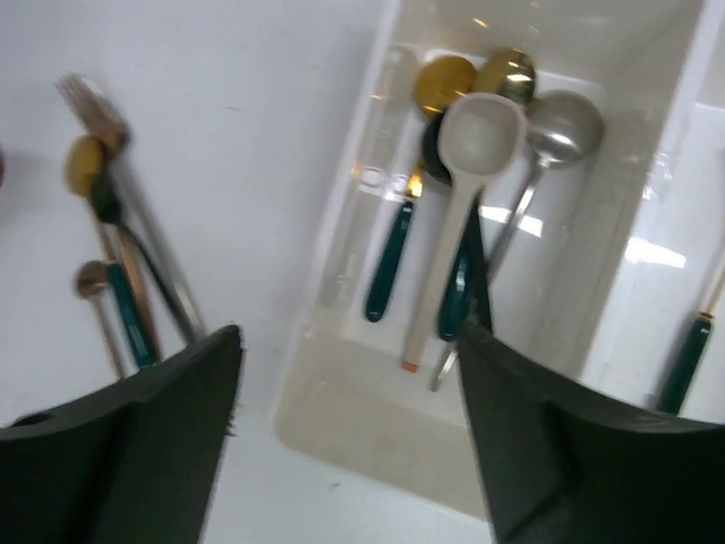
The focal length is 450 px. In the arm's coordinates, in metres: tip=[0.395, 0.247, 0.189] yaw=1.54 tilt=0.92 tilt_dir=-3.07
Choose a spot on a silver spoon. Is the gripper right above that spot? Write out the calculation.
Silver spoon: pixel (564, 130)
Where the gripper would land: (389, 311)
Offset right in the picture ≈ 0.112 m
Offset up in the picture ≈ 0.110 m
Picture right, in the arm's axes = (cos(yaw), sin(yaw)) = (cos(1.54), sin(1.54)) = (0.031, 1.000)
Picture up, in the arm's axes = (-sin(yaw), cos(yaw)) = (-1.000, 0.031)
Move = offset right × picture right + offset up × picture up = 0.112 × (0.031, 1.000) + 0.110 × (-1.000, 0.031) = (-0.107, 0.115) m
Goal = tip + move = (0.395, 0.247) + (-0.107, 0.115) = (0.288, 0.362) m
Distance to move = √((-0.107)² + 0.115²) = 0.157 m
Lined up (within 0.02 m)? 0.157 ≥ 0.02, so no
